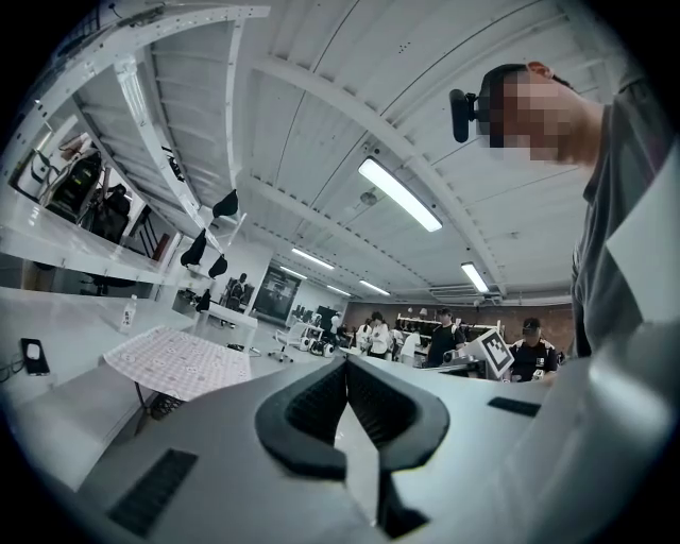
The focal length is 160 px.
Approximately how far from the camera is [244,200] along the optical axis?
2922 mm

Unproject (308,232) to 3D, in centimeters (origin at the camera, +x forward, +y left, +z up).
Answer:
(357.0, 77.0, 94.5)

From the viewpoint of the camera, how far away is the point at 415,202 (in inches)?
59.70

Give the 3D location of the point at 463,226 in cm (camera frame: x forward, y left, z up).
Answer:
(173.1, -156.3, 59.8)

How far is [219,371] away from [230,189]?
1.371m

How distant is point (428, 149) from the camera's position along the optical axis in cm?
122.4

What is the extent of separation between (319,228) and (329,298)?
8.052 ft

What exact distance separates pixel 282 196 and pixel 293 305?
10.298ft

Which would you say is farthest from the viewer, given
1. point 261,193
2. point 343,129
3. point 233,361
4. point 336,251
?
point 336,251

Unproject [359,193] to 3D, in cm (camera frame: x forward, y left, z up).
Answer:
(213.6, -24.8, 113.2)

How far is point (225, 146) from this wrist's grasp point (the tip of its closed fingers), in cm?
118.9

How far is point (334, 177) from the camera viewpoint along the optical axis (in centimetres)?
198.5

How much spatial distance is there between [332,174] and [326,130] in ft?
2.026

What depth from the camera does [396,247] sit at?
10.096 feet

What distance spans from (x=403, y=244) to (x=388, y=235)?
370 mm

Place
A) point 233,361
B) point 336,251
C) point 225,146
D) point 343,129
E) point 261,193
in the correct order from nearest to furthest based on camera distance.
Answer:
point 225,146
point 233,361
point 343,129
point 261,193
point 336,251

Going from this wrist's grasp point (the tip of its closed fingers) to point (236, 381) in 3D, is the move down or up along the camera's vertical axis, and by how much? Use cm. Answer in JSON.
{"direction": "down", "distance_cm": 52.9}

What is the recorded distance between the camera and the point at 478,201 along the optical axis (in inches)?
58.26

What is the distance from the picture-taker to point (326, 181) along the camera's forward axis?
2.080m

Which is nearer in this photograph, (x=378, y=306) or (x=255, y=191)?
(x=255, y=191)

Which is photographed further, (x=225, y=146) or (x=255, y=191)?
(x=255, y=191)

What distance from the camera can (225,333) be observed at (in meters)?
3.171

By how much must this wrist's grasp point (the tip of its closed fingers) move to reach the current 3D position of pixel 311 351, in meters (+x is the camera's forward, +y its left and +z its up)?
(4.142, 0.871, -2.171)

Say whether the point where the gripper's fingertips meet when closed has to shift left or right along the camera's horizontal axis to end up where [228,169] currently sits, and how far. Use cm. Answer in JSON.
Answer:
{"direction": "left", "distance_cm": 79.6}

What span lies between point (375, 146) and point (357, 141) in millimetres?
196

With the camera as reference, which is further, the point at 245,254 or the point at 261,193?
the point at 245,254

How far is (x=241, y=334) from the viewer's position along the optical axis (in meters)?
3.596
